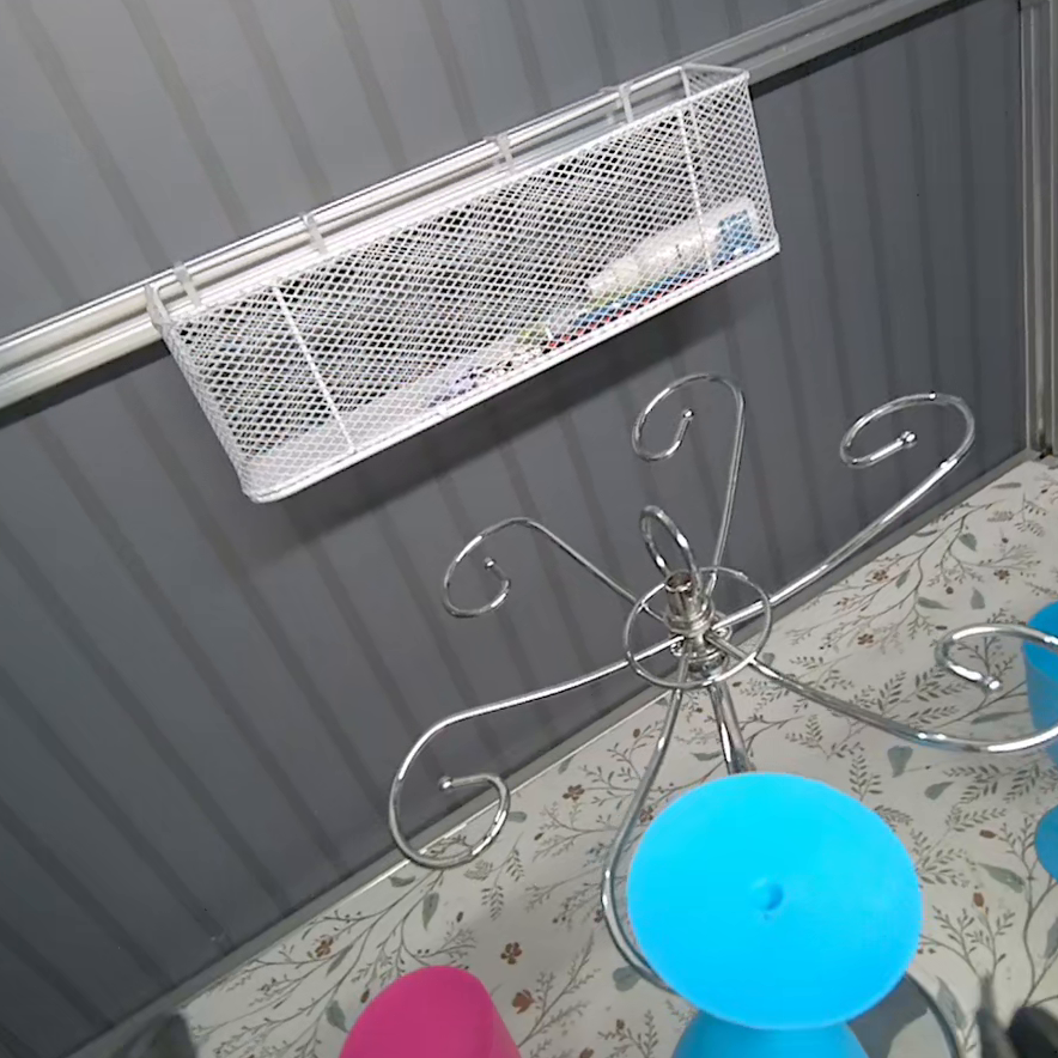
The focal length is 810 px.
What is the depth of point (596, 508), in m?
0.72
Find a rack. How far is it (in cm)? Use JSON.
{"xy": [333, 352], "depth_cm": 45.8}
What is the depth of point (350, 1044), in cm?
39.6
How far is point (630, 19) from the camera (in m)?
0.58
